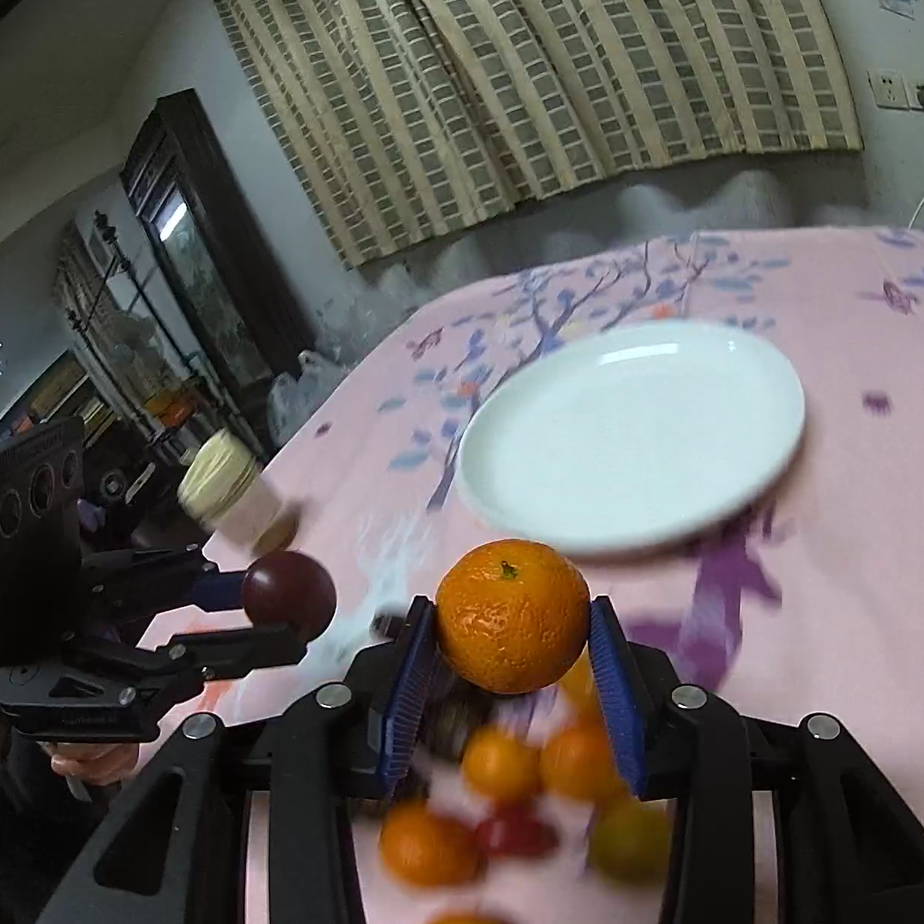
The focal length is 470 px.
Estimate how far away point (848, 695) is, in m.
0.153
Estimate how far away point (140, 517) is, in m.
2.991
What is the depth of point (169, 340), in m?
1.733
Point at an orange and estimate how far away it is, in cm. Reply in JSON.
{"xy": [512, 605], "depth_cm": 12.0}
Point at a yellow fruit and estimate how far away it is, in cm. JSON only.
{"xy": [500, 765], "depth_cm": 17.1}
